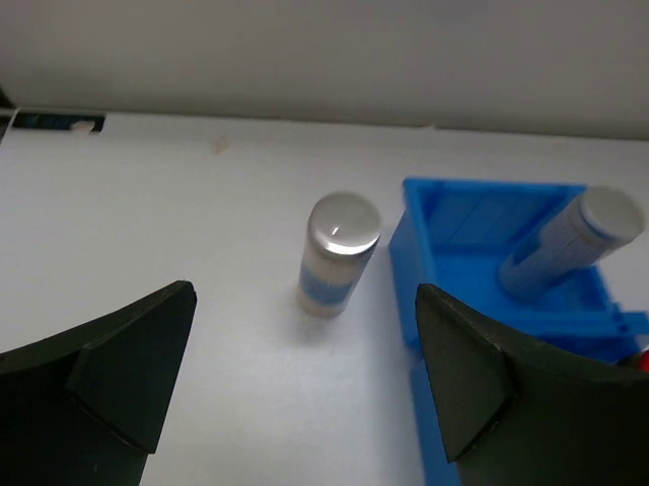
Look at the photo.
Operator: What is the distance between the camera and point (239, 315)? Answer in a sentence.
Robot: It's roughly 419 millimeters from the lens.
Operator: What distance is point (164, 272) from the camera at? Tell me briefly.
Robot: Maybe 433 millimeters.
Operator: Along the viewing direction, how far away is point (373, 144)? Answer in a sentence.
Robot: I'd say 564 millimeters.
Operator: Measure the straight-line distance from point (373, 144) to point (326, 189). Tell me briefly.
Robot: Approximately 111 millimeters.
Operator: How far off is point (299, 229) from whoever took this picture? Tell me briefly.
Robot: About 481 millimeters.
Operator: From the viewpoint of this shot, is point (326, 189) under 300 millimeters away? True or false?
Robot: false
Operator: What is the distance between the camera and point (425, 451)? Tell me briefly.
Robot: About 363 millimeters.
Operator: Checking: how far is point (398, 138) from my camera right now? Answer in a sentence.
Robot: It's roughly 577 millimeters from the lens.
